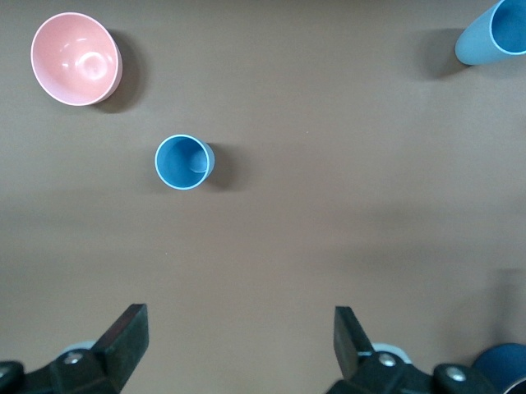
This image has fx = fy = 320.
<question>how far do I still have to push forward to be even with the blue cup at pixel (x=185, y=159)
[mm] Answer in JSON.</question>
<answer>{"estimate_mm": 398}</answer>
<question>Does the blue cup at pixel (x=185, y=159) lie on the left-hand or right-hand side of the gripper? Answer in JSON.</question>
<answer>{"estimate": "left"}</answer>
